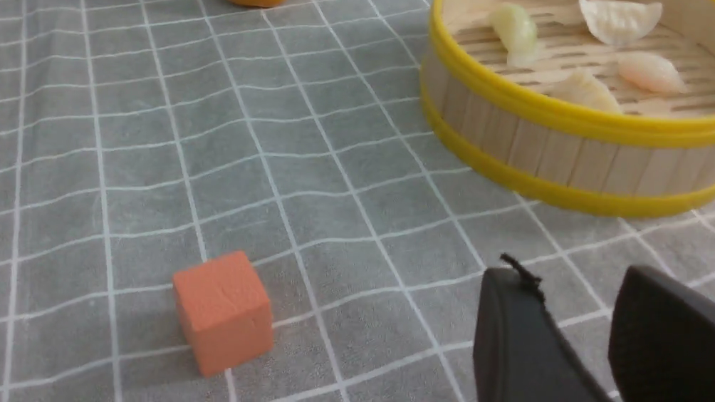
> In a mirror-image copy of this photo, is the steamer to the right or left of the orange cube seen at (x=222, y=311)? Answer in JSON.
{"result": "left"}
> Starting above the orange cube seen at (x=222, y=311), does the gripper need to move right in the image to reach the steamer? Answer in JSON.
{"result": "yes"}
